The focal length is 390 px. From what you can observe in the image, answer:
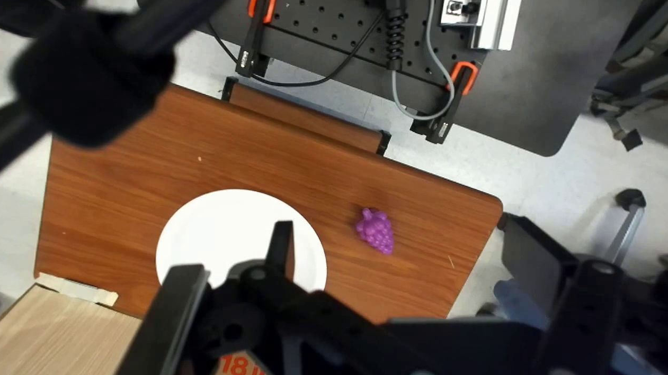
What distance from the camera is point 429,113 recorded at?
1.740ft

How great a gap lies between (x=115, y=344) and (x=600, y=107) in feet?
4.04

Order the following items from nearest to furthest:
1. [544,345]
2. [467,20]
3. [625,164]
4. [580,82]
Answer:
[544,345] < [467,20] < [580,82] < [625,164]

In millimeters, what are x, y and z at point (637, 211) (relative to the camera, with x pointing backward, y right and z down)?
(-1175, 916, 72)

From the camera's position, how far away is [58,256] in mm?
552

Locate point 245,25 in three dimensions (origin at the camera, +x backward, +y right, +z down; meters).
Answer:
(-0.497, -0.114, -0.208)

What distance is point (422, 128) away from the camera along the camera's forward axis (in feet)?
1.88

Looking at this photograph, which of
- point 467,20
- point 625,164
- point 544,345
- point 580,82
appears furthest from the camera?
point 625,164

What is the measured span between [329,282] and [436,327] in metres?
0.48

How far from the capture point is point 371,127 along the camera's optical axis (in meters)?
1.23

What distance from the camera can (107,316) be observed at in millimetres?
568

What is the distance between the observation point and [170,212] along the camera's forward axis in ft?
1.73

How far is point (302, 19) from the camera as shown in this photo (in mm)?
491

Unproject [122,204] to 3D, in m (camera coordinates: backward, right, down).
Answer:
(-0.525, -0.286, 0.023)

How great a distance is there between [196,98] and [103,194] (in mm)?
188

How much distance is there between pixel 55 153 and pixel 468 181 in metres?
1.11

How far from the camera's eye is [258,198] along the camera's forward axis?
17.61 inches

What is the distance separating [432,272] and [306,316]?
1.634 ft

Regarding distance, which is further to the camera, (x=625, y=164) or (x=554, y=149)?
(x=625, y=164)

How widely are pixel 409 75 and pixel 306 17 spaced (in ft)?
0.50

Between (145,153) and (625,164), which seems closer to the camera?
(145,153)

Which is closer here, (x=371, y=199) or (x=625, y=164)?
(x=371, y=199)

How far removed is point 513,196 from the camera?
1.28 metres
